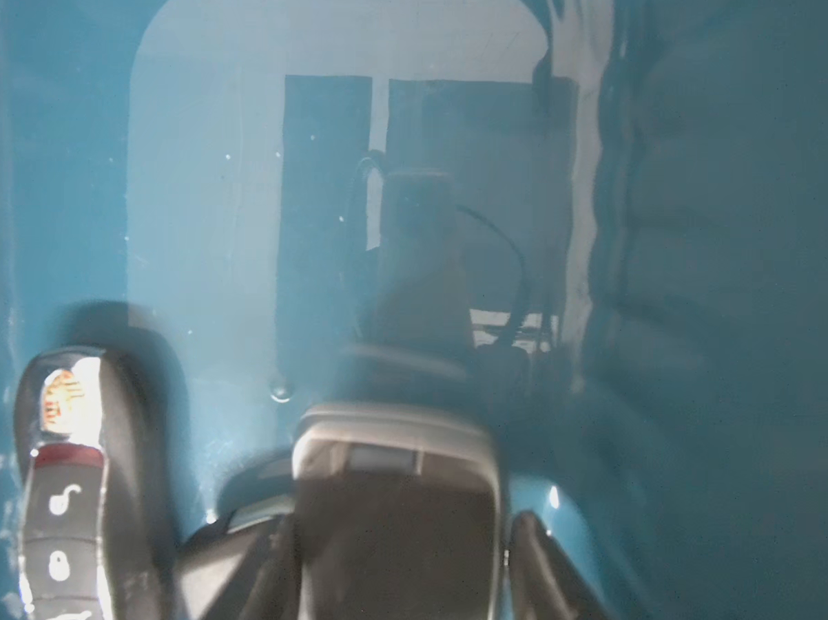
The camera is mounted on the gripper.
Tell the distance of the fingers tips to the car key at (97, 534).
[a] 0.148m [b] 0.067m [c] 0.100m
[b] 0.067m
